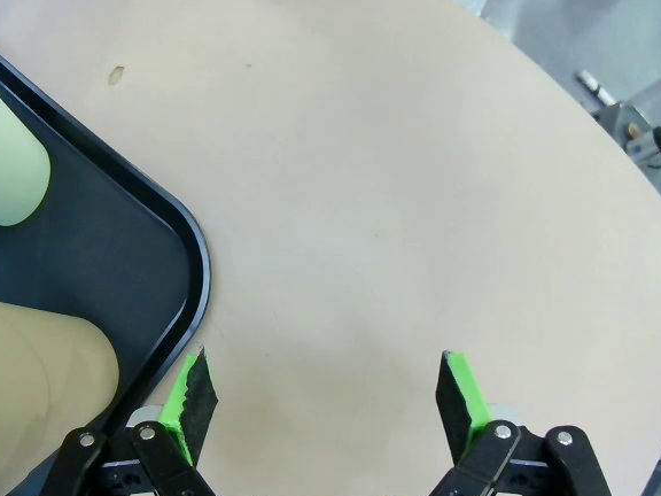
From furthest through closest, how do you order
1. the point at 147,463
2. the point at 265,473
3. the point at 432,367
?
the point at 432,367 → the point at 265,473 → the point at 147,463

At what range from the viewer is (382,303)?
258mm

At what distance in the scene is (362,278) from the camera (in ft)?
0.846

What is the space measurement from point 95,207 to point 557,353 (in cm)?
33.7

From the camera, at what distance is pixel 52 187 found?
0.229 metres

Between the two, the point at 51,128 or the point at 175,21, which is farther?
the point at 175,21

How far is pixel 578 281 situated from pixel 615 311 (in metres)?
0.052

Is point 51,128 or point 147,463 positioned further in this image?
point 51,128

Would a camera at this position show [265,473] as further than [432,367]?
No

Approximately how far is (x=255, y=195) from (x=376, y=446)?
17.6cm

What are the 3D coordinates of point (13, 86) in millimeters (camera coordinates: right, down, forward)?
(-237, -123, 231)

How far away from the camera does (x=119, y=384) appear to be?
0.720 feet

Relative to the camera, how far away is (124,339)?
0.736ft

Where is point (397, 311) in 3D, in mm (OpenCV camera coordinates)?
(42, 40, 258)

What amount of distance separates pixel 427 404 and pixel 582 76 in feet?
6.056

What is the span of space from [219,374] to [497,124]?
0.871ft

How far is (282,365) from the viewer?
0.241 metres

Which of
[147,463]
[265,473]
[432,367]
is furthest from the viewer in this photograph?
[432,367]

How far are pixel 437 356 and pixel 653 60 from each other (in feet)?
8.364

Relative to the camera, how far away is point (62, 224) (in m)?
0.227

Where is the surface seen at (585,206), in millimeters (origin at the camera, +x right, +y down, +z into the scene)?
(211, -35, 299)

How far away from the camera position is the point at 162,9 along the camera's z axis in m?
0.265

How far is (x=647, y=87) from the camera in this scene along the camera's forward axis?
5.195ft
